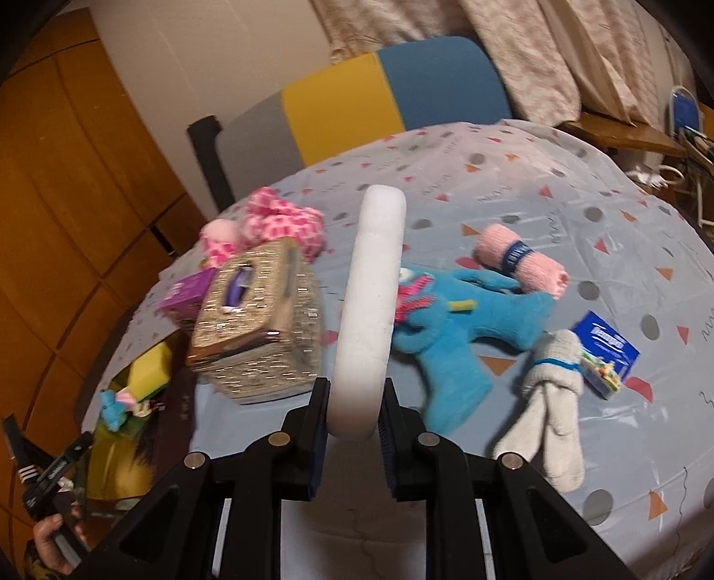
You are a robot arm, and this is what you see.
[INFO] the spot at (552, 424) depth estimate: 14.4 cm
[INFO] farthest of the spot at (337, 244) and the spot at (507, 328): the spot at (337, 244)
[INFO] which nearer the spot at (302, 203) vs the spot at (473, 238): the spot at (473, 238)
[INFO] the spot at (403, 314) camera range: 22.8 cm
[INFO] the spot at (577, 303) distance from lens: 23.3 cm
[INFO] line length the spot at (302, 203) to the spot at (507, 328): 56.4 cm
